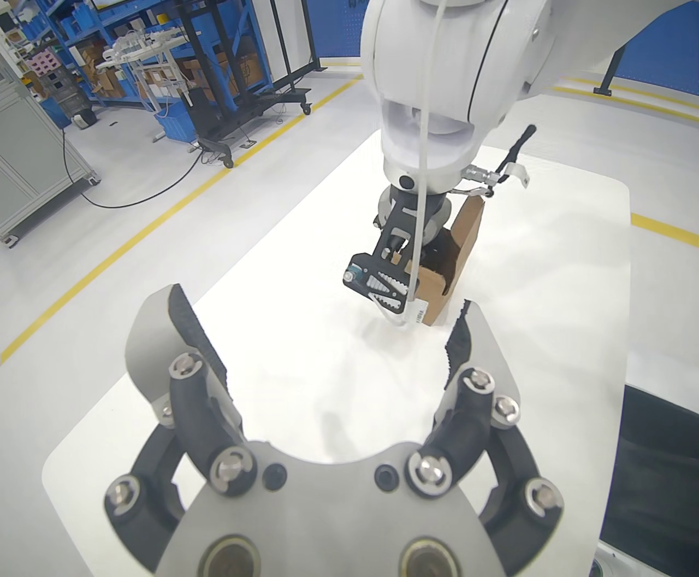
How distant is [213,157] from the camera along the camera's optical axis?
216.1 centimetres

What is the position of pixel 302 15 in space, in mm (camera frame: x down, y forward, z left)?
(-3110, 2740, 351)

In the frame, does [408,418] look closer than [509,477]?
No

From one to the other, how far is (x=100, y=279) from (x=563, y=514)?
6.922 ft

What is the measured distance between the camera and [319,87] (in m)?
2.769

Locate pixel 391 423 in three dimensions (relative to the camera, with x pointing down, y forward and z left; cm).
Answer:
(15.9, 31.3, -6.9)

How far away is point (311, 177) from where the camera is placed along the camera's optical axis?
1.746 m

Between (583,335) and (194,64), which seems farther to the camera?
(194,64)

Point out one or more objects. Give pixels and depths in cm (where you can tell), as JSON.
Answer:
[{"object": "carton", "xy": [466, 235]}, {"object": "white table", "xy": [304, 349], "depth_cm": 38.1}]

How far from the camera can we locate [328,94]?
2583 mm

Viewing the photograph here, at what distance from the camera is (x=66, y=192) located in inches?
93.10

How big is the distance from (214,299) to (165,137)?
10.356 feet

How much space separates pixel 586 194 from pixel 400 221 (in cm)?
52.4

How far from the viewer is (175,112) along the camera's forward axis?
231.4cm

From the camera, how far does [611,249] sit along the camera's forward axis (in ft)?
1.350

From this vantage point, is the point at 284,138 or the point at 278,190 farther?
the point at 284,138

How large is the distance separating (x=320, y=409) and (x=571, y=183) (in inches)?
25.80

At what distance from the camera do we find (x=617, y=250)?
0.410 m
